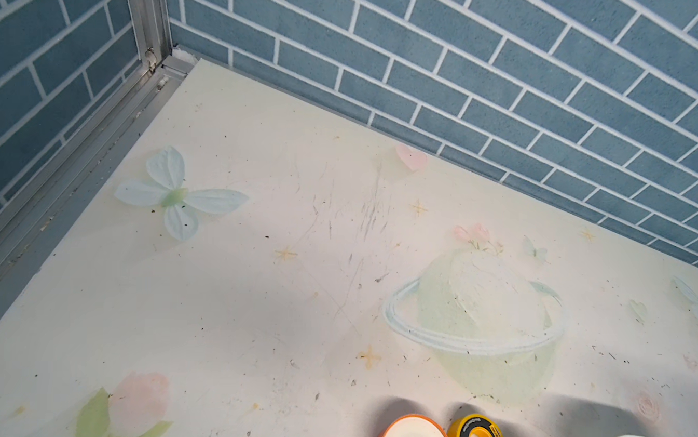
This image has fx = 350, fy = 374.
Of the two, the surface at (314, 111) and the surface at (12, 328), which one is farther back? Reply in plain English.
Looks like the surface at (314, 111).
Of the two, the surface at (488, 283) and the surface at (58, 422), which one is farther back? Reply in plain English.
Looks like the surface at (488, 283).
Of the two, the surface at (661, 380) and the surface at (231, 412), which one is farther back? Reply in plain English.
Looks like the surface at (661, 380).
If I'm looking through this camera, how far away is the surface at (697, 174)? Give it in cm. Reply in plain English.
The depth is 52.1 cm.
